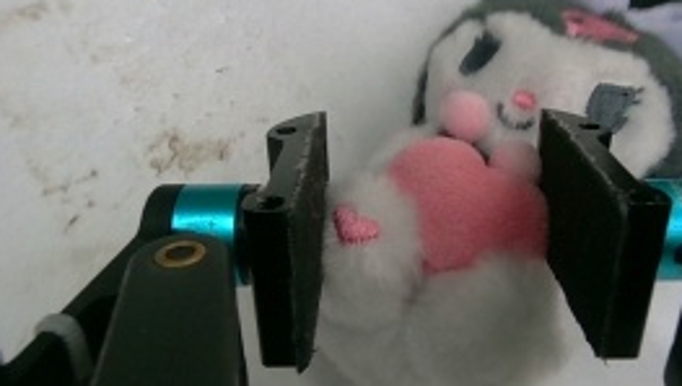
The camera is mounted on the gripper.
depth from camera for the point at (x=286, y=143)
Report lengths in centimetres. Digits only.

9.8

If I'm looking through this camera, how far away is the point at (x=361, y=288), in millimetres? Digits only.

93

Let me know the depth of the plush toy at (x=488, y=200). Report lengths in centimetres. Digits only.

9.2

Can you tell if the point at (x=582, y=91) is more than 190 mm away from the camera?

No

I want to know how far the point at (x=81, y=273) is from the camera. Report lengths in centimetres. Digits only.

14.1

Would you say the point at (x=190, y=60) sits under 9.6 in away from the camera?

Yes

